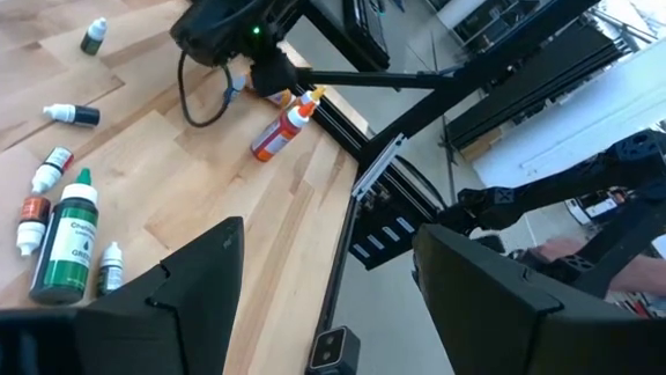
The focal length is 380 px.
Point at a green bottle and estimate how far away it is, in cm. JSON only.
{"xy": [63, 266], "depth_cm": 27.2}
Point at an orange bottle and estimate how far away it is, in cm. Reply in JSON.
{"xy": [281, 131], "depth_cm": 51.0}
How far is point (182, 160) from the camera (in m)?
0.448
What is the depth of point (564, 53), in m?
3.234
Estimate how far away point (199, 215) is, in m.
0.422
